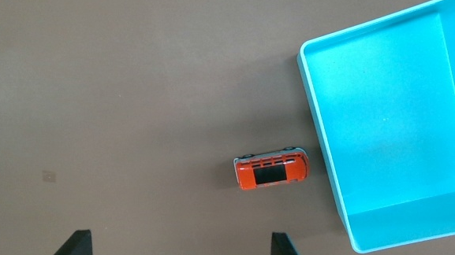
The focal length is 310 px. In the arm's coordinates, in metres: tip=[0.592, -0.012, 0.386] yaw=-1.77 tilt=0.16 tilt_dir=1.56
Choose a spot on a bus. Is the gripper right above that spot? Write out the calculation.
Bus: pixel (272, 170)
Spot straight below the gripper: (229, 131)
Gap right in the image: about 0.072 m
Gap up in the image: about -0.054 m
Image right, in the arm's axes = (cos(yaw), sin(yaw)) = (cos(-1.77), sin(-1.77)) = (-0.198, -0.980)
Image up, in the arm's axes = (-sin(yaw), cos(yaw)) = (0.980, -0.198)
Move = gap right * image right + gap up * image up = 0.072 * (-0.198, -0.980) + (-0.054) * (0.980, -0.198) = (-0.067, -0.060) m
Target = tip + move = (0.592, -0.012) + (-0.067, -0.060) = (0.525, -0.072) m
Distance to move = sqrt((-0.067)^2 + (-0.060)^2) = 0.090 m
Lined up (within 0.02 m)? 0.090 >= 0.02, so no
